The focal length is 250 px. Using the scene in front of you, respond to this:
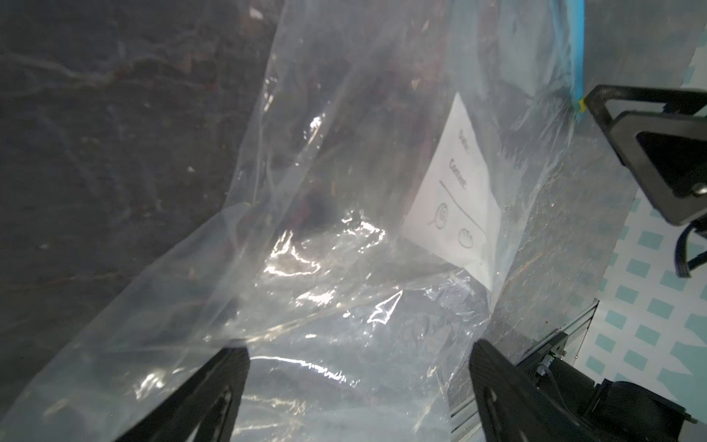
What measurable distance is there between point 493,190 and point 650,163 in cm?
9.8

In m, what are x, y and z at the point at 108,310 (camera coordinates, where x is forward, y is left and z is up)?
(0.083, 0.084, -0.031)

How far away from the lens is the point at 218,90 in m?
0.083

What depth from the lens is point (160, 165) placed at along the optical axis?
80mm

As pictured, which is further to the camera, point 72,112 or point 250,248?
point 250,248

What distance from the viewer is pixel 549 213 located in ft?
0.892

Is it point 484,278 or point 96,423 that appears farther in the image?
point 484,278

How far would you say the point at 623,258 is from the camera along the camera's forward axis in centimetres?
54.6

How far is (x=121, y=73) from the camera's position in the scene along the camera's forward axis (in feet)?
0.230

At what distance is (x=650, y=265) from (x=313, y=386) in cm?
73.4

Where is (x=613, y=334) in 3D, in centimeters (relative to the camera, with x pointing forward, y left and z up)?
(56.2, -58.0, -25.9)

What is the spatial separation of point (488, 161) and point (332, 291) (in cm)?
14.0

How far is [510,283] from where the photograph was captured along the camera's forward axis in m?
0.264

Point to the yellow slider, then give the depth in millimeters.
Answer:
(582, 105), 238 millimeters

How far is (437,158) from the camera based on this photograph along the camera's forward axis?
0.492ft

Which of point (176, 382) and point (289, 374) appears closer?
point (176, 382)

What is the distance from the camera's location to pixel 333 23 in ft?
0.319

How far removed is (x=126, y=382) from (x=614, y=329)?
32.97 inches
